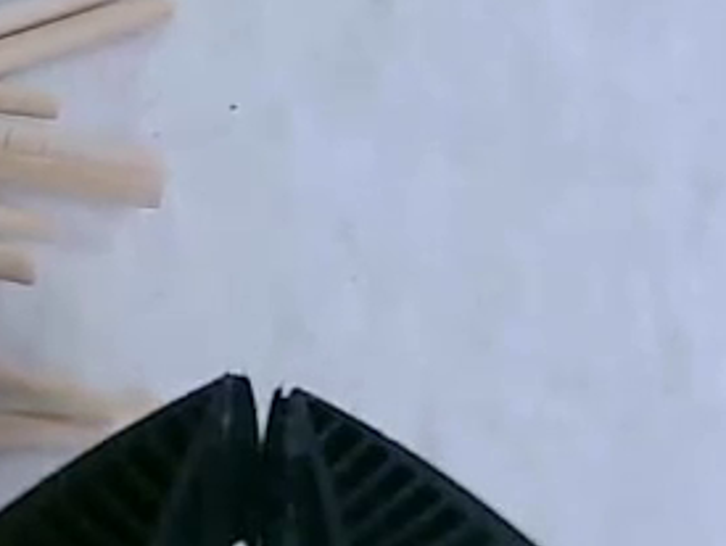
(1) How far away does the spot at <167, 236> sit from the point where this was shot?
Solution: Somewhere near 0.197 m.
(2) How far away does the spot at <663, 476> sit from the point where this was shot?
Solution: Somewhere near 0.209 m.
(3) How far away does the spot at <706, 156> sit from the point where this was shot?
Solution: Somewhere near 0.234 m.
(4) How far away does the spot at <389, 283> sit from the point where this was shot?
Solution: Somewhere near 0.206 m.
